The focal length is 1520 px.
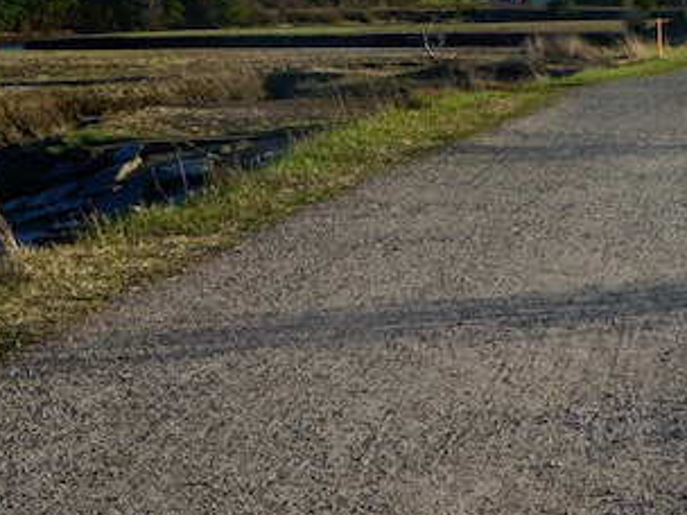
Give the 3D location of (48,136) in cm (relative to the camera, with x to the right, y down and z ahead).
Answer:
(-615, -256, 3244)

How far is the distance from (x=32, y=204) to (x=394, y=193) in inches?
383

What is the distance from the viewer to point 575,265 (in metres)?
10.8

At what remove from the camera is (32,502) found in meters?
6.10

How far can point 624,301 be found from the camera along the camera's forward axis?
31.4 ft

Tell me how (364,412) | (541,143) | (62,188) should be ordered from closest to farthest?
1. (364,412)
2. (541,143)
3. (62,188)

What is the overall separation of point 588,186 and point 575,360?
7074mm

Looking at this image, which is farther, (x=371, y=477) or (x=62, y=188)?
(x=62, y=188)

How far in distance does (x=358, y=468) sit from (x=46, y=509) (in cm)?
125

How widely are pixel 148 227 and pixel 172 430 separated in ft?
19.8

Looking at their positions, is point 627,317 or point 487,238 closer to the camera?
point 627,317

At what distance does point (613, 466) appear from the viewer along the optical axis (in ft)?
20.7

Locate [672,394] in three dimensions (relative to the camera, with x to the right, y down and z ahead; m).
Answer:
(1.60, 0.67, 7.35)

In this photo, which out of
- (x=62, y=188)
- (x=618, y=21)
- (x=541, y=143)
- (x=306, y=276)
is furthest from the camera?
(x=618, y=21)

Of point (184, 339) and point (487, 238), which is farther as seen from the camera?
point (487, 238)

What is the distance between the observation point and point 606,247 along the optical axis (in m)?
11.5

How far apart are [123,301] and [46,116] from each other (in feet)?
92.9

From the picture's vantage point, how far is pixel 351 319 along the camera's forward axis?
9.26m

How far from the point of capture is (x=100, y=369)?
27.0 ft

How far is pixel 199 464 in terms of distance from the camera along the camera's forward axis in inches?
257

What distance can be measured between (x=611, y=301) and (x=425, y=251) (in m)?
2.22

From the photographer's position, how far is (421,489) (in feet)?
20.0

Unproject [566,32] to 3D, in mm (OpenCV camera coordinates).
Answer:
(8738, -8819, 58817)
